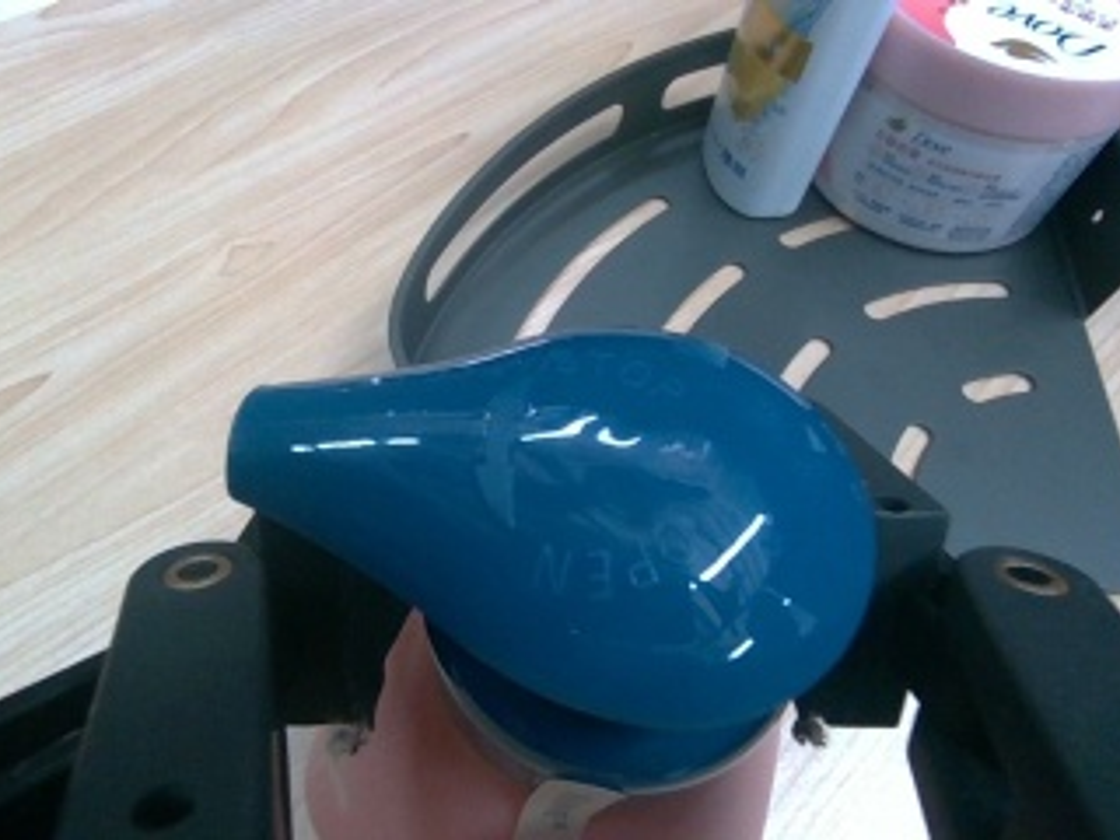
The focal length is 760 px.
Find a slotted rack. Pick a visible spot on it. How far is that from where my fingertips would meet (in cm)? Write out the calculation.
Where the fingertips would meet: pixel (562, 471), depth ≈ 11.4 cm
Slotted rack: pixel (586, 239), depth ≈ 27.2 cm
Forward = object depth - fingertip depth = 27.2 - 11.4 = 15.8 cm
Right of the fingertips ≈ 2.2 cm
Down from the fingertips ≈ -7.2 cm
Distance = sqrt(forward^2 + right^2 + down^2) = sqrt(15.8^2 + 2.2^2 + (-7.2)^2) = 17.5 cm
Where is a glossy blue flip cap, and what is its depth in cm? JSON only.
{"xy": [593, 491], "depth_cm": 6.5}
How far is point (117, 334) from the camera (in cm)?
24.4
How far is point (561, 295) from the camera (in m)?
0.258
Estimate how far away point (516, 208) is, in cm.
26.8
